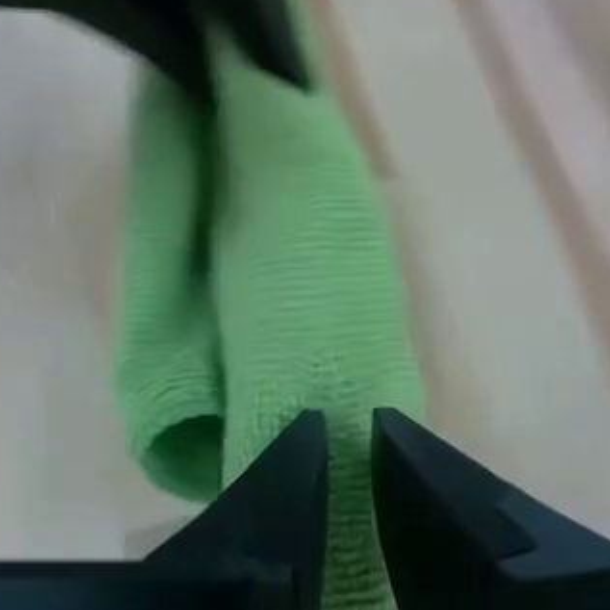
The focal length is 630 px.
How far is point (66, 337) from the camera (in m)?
0.17
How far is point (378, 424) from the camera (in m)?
0.10
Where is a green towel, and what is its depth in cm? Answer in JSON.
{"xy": [264, 310], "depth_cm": 11.8}
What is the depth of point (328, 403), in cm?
10.9
